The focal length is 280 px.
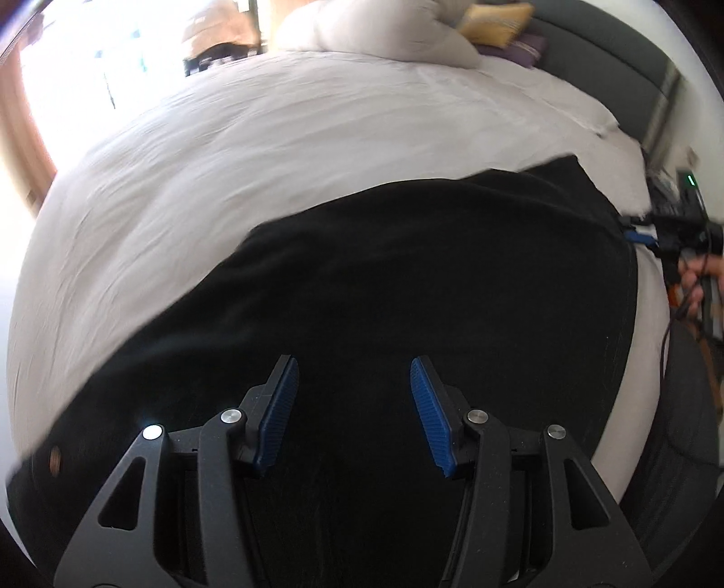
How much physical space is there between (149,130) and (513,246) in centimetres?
64.6

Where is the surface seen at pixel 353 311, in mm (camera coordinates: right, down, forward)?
(-4, 10, 160)

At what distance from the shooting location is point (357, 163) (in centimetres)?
26.4

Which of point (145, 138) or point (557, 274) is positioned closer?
point (557, 274)

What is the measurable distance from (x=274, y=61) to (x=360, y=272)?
1043 millimetres

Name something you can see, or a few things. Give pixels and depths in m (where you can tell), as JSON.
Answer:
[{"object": "white bed sheet", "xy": [226, 172], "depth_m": 0.251}, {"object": "black heavy-cotton pants", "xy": [407, 294]}]

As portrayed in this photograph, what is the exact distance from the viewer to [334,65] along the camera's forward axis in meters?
0.602

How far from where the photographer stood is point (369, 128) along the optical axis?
0.321m

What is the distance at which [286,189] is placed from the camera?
23.3 cm

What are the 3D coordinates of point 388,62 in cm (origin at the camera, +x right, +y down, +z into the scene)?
(8.9, -73.5, 65.9)

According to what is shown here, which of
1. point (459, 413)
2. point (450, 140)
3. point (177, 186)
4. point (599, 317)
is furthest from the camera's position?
point (450, 140)

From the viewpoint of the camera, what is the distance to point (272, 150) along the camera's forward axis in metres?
0.279

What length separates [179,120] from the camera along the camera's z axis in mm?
378

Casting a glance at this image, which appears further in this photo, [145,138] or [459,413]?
[145,138]

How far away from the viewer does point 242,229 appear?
0.202m

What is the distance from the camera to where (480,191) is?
0.718ft

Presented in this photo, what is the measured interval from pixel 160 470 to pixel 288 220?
18.7cm

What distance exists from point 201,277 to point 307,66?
781mm
